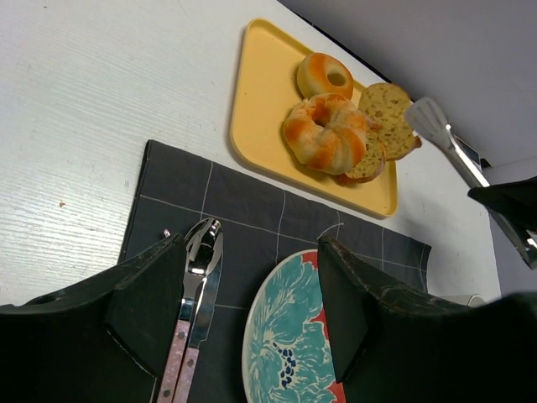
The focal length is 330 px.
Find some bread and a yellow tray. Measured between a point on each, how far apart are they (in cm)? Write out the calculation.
Bread: pixel (384, 102), depth ≈ 46.9 cm
Yellow tray: pixel (267, 92), depth ≈ 43.4 cm
Offset in the image plane ≈ 16.9 cm
Depth offset = 46.9 - 43.4 = 3.5 cm
Total distance = sqrt(offset in the image plane^2 + depth offset^2) = sqrt(16.9^2 + 3.5^2) = 17.3 cm
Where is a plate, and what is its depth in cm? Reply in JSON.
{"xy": [288, 367], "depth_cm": 34.2}
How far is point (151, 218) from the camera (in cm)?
30.5
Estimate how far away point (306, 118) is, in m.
0.419
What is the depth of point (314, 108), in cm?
43.4
